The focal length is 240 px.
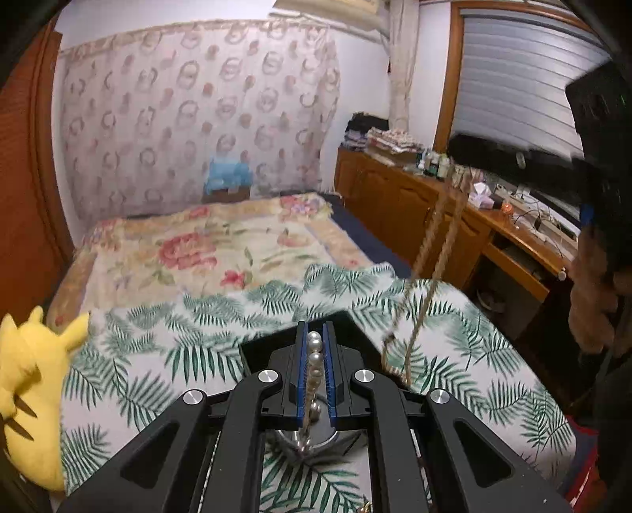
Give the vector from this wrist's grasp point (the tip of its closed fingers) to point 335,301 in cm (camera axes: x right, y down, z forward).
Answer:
(5.0, 4.8, 47.9)

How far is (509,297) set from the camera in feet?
3.666

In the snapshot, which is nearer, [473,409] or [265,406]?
[265,406]

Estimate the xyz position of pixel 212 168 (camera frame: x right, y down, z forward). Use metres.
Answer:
(-0.816, -0.791, 1.687)

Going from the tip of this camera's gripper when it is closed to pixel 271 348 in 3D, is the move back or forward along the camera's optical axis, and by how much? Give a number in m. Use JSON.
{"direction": "forward", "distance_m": 0.114}

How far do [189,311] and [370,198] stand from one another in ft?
5.239

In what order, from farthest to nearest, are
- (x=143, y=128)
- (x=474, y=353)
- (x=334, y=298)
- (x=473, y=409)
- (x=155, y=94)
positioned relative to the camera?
(x=143, y=128)
(x=155, y=94)
(x=334, y=298)
(x=474, y=353)
(x=473, y=409)

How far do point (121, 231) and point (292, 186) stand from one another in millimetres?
1455

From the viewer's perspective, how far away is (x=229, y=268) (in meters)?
0.857

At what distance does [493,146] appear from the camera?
0.085 metres

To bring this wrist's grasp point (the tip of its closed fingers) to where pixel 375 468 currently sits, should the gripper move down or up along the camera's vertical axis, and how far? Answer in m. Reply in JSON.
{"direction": "down", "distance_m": 0.018}

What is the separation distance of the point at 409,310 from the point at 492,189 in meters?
1.414

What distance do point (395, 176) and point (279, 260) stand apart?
43.49 inches

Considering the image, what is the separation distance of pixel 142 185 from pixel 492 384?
2167mm

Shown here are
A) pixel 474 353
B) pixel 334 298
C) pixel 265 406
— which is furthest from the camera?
pixel 334 298

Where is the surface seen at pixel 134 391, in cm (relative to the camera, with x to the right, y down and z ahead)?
(-21.5, 14.6, 20.0)

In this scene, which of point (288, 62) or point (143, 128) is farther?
point (288, 62)

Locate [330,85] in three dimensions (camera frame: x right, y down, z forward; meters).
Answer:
(0.120, -1.538, 1.614)

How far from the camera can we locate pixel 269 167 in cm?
187.8

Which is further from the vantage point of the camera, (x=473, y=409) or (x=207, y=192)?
(x=207, y=192)

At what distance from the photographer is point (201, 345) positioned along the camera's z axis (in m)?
0.275

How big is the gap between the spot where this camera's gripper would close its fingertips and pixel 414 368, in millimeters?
225

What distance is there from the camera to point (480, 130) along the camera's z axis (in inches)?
48.98

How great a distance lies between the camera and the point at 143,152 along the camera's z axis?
4.330 ft

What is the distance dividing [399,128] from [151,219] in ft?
6.392

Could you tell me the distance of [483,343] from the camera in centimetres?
32.1

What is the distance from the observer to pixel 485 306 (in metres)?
1.242
